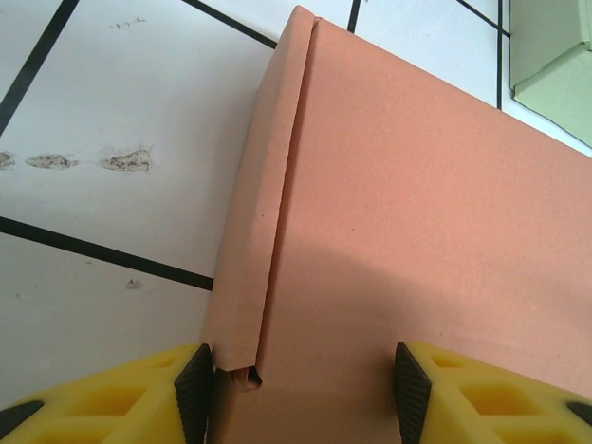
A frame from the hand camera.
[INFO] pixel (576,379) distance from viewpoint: 5 in
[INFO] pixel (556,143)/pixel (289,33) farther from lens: Pixel (556,143)
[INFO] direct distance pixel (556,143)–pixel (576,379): 3 in
